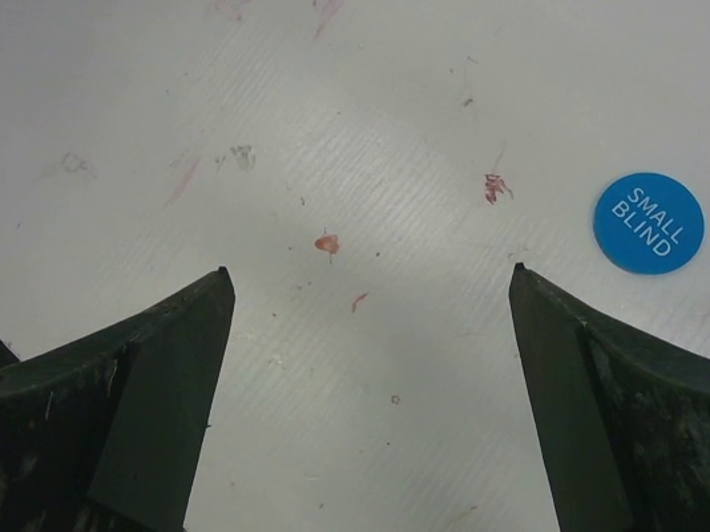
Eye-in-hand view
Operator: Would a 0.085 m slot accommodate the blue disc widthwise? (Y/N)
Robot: Y
